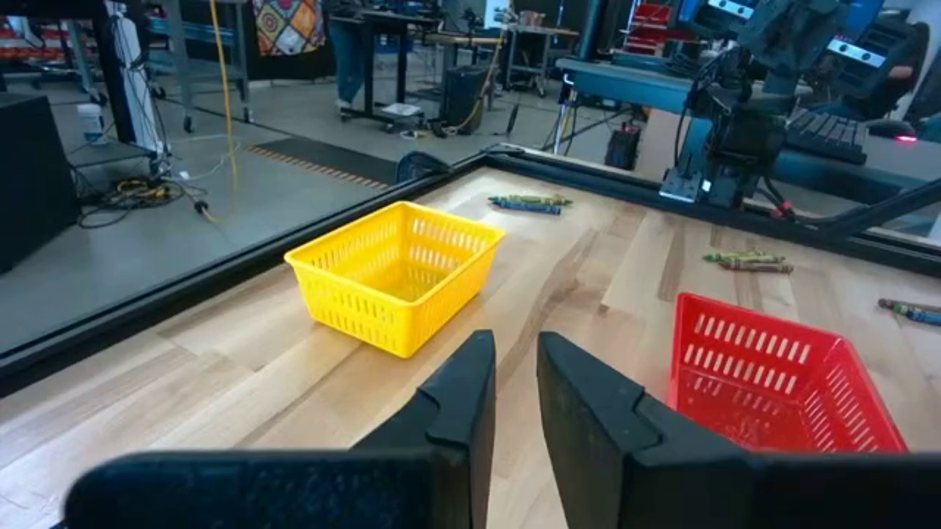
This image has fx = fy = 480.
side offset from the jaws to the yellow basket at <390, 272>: Left: 0.09 m
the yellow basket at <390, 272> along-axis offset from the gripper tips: 0.31 m
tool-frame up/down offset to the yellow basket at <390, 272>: Down: 0.10 m
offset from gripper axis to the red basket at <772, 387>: Right: 0.20 m, down: 0.14 m
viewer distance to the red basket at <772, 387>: 0.34 m
